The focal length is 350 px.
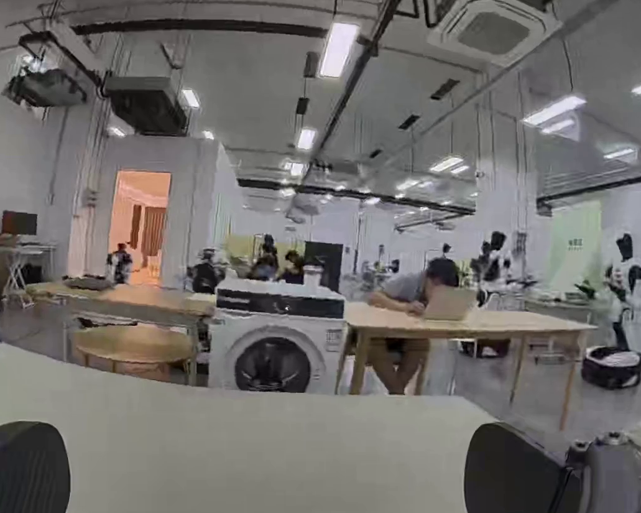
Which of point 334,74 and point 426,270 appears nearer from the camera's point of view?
point 426,270

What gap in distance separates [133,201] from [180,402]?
6.63 m

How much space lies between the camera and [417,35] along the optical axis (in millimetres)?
5524

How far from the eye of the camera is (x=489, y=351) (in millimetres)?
4011

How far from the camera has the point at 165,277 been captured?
6063mm

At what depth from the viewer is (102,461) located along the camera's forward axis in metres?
0.52

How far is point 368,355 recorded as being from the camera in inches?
84.26

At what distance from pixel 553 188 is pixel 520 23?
23.591ft

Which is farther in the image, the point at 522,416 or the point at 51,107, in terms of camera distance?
the point at 51,107

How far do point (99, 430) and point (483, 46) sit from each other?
4.08m

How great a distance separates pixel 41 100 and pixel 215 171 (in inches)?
139.84

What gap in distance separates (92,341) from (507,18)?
403.2cm

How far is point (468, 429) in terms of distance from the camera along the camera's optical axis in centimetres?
90.2

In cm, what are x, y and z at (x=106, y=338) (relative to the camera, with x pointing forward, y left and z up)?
(173.2, 120.7, -48.1)

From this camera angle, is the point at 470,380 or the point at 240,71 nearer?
the point at 470,380

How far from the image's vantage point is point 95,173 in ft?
18.32

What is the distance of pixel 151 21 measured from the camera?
334.8 cm

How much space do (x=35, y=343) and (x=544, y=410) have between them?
4.37 meters

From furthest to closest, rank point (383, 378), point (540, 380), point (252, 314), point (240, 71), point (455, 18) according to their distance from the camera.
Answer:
point (240, 71)
point (540, 380)
point (455, 18)
point (383, 378)
point (252, 314)

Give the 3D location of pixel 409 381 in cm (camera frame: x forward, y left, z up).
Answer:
(237.7, -64.7, -87.5)

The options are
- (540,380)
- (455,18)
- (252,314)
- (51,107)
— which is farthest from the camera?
(51,107)

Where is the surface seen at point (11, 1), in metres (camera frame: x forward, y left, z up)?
(3.481, 5.319, 4.697)

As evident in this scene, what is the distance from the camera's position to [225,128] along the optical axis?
27.189ft
